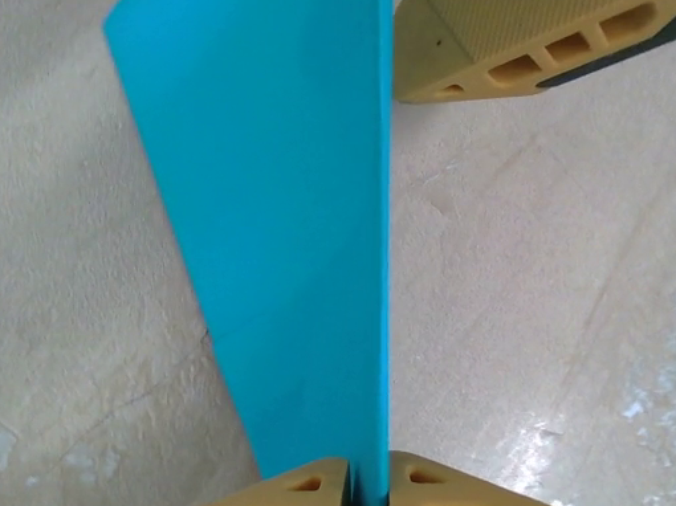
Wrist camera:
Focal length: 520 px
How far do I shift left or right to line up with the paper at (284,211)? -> 17 millimeters left.
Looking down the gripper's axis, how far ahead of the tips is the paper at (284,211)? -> Approximately 41 millimeters.
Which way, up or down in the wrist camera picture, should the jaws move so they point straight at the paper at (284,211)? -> Up.
